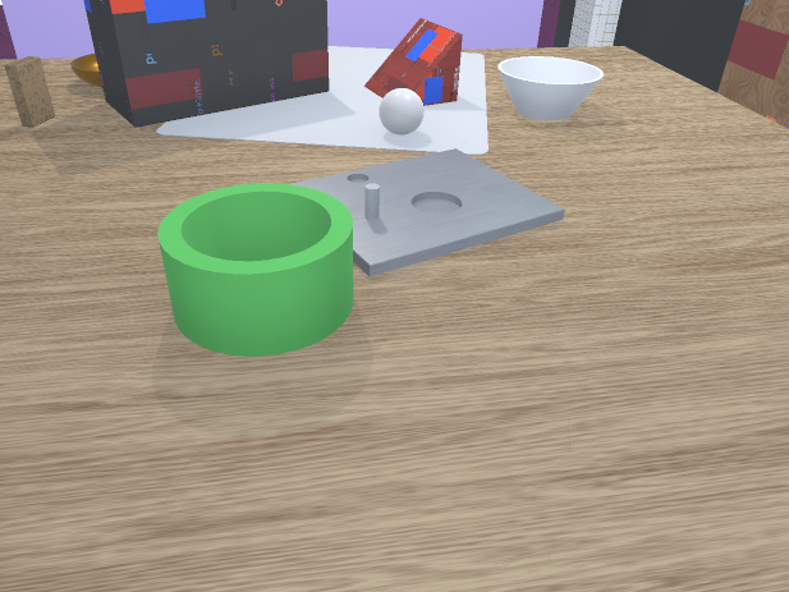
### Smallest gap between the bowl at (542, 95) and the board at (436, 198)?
0.114 meters

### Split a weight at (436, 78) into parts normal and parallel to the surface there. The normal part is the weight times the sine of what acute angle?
1 degree

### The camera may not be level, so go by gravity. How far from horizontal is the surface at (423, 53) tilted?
45 degrees

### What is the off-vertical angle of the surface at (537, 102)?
30 degrees

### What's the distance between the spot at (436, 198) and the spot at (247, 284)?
0.207 meters

